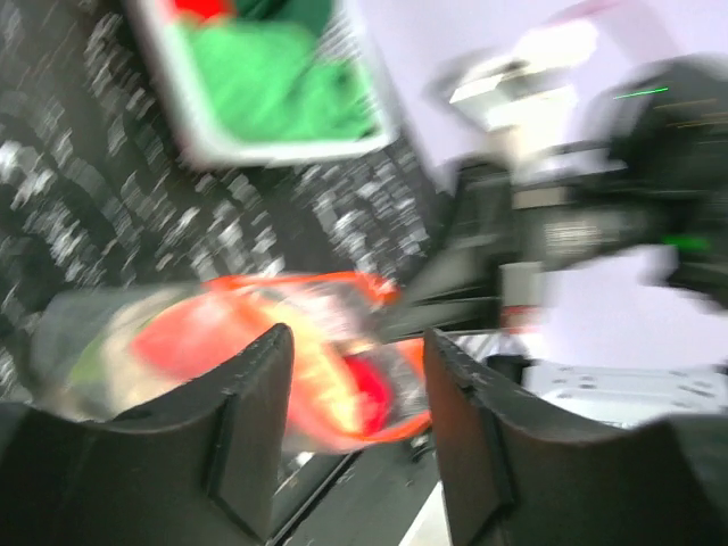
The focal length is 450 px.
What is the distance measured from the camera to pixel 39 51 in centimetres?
40.9

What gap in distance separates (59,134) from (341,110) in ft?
0.970

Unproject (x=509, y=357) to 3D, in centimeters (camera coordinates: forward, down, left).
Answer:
(57.1, 10.4, -18.5)

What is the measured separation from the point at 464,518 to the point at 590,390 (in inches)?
18.63

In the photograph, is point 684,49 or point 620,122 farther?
point 684,49

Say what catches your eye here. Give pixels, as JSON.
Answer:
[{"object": "zip-top bag", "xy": [171, 330]}]

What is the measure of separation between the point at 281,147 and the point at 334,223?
0.168 metres

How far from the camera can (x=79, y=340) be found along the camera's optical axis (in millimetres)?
371

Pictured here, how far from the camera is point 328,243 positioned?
59.0cm

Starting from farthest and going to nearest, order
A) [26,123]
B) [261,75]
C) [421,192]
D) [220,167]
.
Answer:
[421,192]
[220,167]
[261,75]
[26,123]

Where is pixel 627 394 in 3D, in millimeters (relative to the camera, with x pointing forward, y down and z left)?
(466, 124, -278)

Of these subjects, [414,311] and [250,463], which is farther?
[414,311]

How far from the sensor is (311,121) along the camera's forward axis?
49.7 centimetres

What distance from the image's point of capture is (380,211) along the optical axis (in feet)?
2.234

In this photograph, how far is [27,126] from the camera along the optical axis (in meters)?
0.387

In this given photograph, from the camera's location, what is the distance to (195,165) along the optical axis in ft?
1.565

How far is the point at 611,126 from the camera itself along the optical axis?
0.815 ft

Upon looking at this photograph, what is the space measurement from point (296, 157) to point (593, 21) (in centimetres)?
47.9
